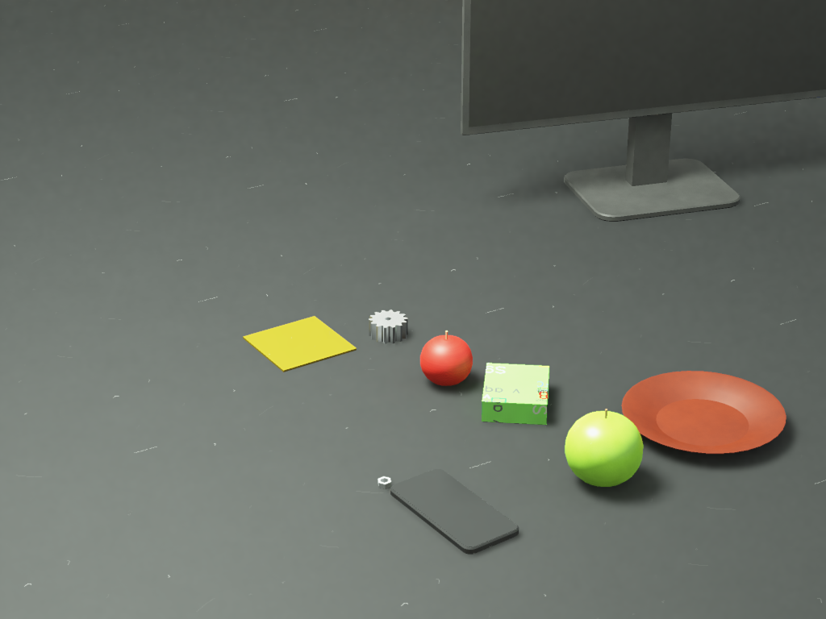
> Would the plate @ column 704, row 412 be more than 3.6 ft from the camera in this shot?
yes
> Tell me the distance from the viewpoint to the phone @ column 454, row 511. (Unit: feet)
5.9 ft
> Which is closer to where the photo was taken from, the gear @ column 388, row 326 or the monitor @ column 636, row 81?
the gear
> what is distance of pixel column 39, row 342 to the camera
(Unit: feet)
7.0 ft
